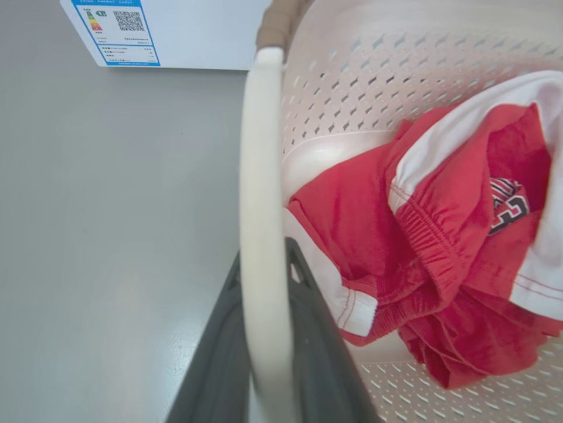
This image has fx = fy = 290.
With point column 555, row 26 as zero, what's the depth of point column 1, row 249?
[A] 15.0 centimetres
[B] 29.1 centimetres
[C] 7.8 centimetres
[A]

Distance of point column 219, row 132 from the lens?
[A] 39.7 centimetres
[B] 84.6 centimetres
[A]

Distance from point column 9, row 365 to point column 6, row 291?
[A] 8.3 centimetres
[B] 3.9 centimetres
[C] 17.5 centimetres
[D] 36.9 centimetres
[A]

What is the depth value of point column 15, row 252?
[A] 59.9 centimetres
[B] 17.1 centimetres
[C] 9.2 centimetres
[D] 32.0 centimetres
[D]

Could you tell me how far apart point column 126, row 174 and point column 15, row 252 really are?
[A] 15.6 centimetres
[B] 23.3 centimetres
[A]

